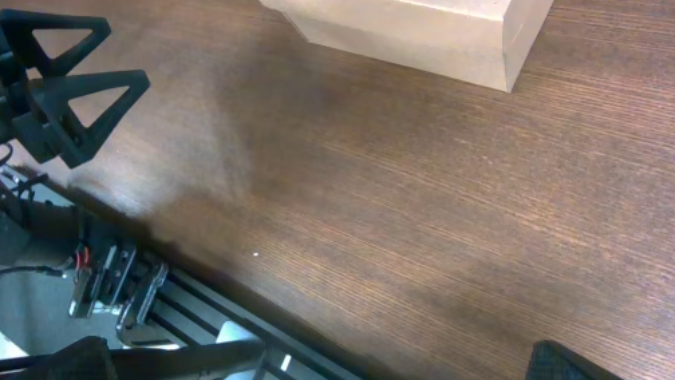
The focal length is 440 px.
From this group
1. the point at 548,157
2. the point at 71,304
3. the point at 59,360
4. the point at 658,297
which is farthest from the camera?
the point at 71,304

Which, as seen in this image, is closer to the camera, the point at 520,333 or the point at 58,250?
the point at 520,333

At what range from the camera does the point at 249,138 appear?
0.420 metres

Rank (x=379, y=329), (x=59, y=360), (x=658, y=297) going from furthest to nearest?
(x=379, y=329), (x=658, y=297), (x=59, y=360)

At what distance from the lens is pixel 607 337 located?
0.272 meters

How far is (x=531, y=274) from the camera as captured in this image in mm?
297

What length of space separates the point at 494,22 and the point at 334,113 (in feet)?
0.567

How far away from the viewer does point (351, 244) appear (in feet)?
1.161

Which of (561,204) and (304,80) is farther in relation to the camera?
(304,80)

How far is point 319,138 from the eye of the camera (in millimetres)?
388

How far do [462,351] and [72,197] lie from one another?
46.9cm

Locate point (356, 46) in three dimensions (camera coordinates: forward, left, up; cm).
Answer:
(37.0, -1.6, 12.1)

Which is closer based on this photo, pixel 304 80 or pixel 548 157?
pixel 548 157

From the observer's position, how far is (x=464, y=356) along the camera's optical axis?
0.302m

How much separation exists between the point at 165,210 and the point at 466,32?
0.333m

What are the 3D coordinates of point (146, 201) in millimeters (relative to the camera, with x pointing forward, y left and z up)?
(458, 205, -12)

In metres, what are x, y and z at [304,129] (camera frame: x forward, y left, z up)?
(0.397, 0.030, 0.055)

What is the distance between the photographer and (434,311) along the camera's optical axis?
12.47 inches

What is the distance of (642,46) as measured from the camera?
0.301 m

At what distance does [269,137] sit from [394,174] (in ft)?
0.426

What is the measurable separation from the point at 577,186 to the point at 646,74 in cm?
8.7

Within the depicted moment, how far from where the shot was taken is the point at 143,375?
0.781 ft

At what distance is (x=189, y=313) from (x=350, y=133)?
0.708 ft
